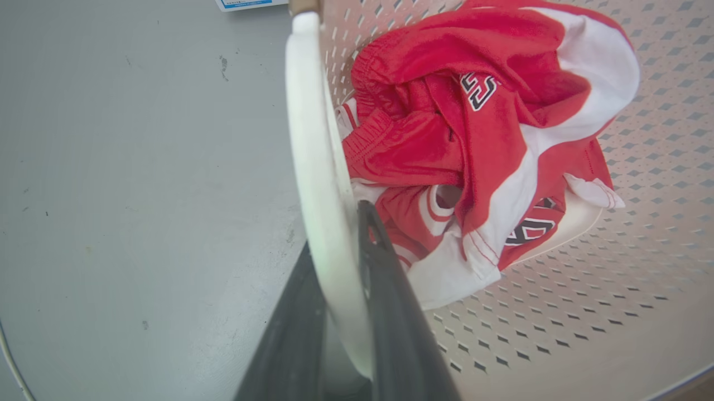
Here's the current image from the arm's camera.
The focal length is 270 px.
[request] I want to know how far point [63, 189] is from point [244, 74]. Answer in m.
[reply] approx. 0.333 m
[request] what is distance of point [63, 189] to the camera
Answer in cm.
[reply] approx. 39.8 cm
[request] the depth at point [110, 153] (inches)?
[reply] approx. 16.0 in
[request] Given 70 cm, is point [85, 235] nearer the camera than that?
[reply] yep
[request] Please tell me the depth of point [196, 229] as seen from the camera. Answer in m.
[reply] approx. 0.410 m
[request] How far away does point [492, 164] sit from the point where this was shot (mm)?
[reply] approx. 160 mm
